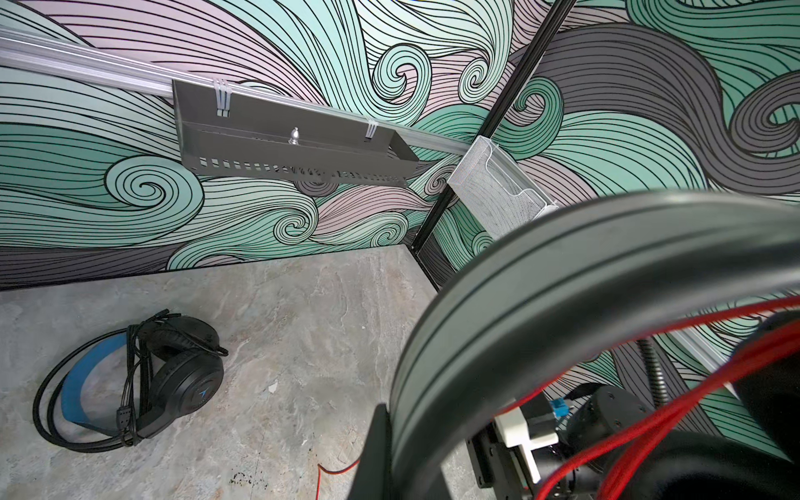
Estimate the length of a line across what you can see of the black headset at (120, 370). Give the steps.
True size ≈ 18.2 cm
Endpoints: (100, 335), (156, 433)
Size in the image = √((156 - 100)² + (433 - 335)²) = 113 px
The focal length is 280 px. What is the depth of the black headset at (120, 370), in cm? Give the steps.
Depth = focal length × true size / size in the image = 280 × 18.2 / 113 = 45.1 cm
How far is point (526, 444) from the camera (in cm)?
23.5
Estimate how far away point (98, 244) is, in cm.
53.2
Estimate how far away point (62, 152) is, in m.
0.422
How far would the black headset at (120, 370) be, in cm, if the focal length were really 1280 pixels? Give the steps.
Depth = focal length × true size / size in the image = 1280 × 18.2 / 113 = 206.2 cm
